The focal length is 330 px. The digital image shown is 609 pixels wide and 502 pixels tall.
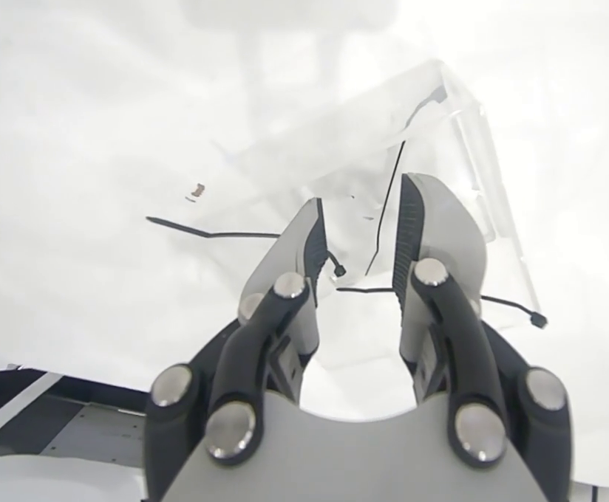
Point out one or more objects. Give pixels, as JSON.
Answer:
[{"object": "clear plastic wrapper", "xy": [462, 128]}]

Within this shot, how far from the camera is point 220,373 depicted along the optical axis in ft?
0.26

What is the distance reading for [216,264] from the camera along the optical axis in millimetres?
184

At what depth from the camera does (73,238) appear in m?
0.18

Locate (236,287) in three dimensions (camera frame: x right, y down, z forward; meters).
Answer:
(-0.035, 0.018, 0.195)

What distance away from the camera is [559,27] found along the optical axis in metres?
0.08

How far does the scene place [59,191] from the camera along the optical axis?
0.16 m

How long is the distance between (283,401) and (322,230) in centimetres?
5.4

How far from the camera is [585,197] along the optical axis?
0.404 feet

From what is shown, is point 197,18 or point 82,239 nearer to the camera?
point 197,18

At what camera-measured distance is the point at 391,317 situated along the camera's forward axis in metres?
0.20

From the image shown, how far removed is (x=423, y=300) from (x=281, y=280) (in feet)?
0.12

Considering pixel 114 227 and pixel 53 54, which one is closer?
pixel 53 54

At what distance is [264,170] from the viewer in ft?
0.46

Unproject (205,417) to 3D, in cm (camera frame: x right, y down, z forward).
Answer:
(-1.9, 3.3, 7.9)

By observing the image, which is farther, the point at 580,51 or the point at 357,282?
the point at 357,282

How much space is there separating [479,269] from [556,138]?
0.07 m
